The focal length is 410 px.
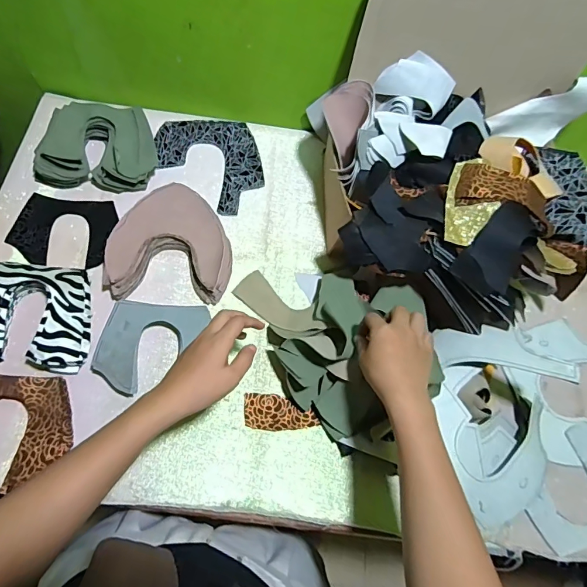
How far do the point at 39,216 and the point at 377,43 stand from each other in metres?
0.539

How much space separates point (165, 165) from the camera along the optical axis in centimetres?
63.9

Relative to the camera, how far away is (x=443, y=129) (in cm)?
56.5

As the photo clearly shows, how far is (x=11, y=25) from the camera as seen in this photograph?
20.56 inches

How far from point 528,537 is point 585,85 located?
1.906 feet

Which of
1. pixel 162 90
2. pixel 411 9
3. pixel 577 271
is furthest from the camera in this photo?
pixel 162 90

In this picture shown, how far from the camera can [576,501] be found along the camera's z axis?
1.926 ft

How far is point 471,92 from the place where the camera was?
60.3 cm

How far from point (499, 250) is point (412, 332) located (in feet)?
0.452

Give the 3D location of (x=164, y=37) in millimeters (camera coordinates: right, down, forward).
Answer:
(-192, -380, 550)

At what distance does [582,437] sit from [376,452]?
0.289m

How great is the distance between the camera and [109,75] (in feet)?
1.992

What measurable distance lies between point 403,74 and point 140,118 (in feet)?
1.317

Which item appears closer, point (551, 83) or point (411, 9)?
point (411, 9)

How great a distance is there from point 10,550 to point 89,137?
0.566 metres

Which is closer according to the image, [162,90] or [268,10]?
[268,10]

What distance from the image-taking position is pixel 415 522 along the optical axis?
1.269ft

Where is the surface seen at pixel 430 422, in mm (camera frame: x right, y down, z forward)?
(127, 120, 433)

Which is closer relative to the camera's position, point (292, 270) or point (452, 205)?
point (452, 205)

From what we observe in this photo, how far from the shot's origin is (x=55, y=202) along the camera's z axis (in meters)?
0.579

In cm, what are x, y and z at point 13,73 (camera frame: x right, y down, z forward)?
(-48.2, -38.0, 61.6)

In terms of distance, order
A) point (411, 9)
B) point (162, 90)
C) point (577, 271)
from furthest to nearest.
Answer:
point (162, 90) > point (577, 271) > point (411, 9)

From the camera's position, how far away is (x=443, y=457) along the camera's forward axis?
0.417 meters
